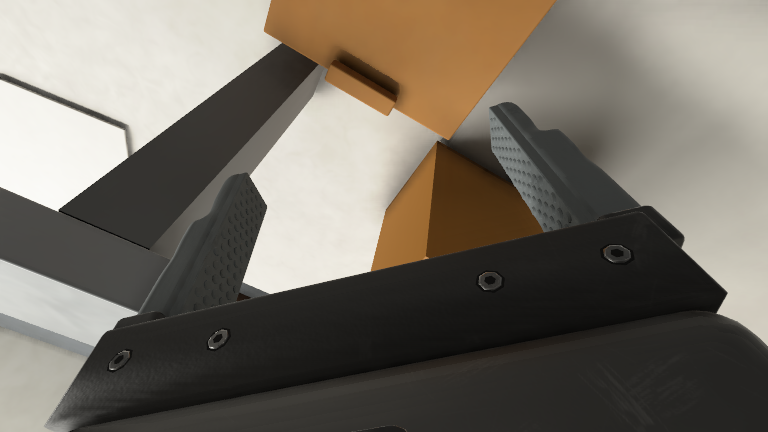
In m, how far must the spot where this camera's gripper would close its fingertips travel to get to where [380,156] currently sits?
0.33

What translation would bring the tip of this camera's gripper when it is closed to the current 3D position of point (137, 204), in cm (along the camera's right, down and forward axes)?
(-11.5, 1.8, 2.2)

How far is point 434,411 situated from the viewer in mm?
46

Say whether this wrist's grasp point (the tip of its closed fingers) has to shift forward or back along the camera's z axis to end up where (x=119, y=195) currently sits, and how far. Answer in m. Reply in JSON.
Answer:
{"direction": "forward", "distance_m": 0.021}

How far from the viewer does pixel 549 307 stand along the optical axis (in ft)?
0.17

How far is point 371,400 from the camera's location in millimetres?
49

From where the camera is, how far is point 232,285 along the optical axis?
0.12m

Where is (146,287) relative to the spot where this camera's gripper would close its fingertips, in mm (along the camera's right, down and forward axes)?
(-96, 55, 1)

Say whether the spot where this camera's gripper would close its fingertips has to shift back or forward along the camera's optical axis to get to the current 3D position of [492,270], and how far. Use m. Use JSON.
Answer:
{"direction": "back", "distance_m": 0.089}

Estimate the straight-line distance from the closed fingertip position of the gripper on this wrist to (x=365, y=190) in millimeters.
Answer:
366

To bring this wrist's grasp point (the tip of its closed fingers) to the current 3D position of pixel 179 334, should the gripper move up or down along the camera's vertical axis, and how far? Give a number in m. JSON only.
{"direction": "down", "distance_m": 0.047}

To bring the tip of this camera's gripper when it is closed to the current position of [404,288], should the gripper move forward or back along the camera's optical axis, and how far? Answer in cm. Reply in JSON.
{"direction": "back", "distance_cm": 8.8}

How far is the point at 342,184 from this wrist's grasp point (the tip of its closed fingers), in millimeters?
369

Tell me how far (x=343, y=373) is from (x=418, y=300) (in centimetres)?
1.7

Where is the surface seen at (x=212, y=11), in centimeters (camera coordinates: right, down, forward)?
(-18.9, -22.5, 38.7)

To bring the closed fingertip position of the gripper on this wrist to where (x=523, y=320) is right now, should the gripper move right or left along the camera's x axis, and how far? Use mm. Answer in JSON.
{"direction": "right", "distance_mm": 27}

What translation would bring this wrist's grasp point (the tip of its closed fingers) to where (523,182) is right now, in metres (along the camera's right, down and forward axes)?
(0.052, 0.013, -0.035)

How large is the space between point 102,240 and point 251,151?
124mm

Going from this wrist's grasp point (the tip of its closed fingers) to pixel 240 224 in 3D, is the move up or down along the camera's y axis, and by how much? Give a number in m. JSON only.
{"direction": "down", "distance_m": 0.027}

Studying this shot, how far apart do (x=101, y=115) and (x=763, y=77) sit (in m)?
0.79
